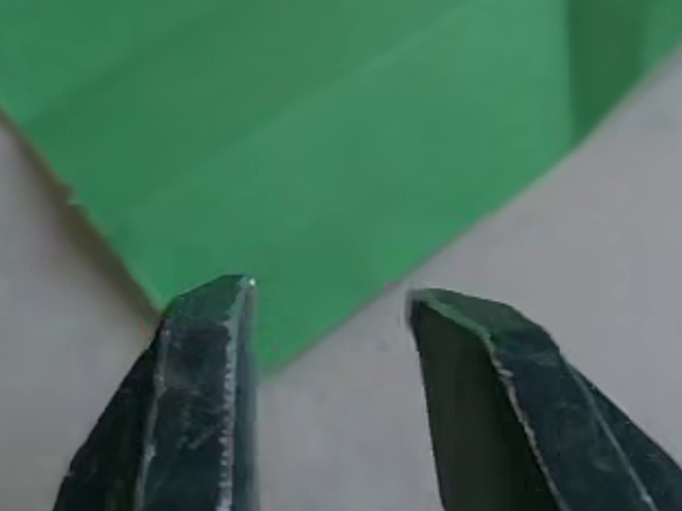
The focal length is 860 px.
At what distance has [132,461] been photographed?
0.07m

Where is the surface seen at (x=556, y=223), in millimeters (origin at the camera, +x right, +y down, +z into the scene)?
(40, -6, 163)

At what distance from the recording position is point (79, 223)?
0.16 m

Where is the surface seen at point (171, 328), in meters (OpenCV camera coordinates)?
(-0.016, 0.007, 0.080)

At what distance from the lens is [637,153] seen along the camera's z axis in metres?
0.17

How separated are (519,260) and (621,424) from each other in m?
0.09

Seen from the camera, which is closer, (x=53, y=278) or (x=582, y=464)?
(x=582, y=464)

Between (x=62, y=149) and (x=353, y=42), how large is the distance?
6.4 cm

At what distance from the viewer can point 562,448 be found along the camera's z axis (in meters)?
0.07

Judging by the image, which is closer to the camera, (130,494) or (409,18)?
(130,494)

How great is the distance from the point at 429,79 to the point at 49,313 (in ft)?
0.29

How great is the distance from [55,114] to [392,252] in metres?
0.07

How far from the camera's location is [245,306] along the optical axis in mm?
88

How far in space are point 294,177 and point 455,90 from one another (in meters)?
0.04

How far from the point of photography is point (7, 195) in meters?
0.16

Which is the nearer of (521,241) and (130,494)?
(130,494)

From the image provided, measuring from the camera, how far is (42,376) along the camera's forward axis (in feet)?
0.48

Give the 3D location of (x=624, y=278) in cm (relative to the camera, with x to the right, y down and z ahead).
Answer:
(5.1, 0.4, 15.9)

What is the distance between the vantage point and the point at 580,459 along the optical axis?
0.222 ft

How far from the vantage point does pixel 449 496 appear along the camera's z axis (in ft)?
0.28

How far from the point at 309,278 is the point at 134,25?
0.07 metres
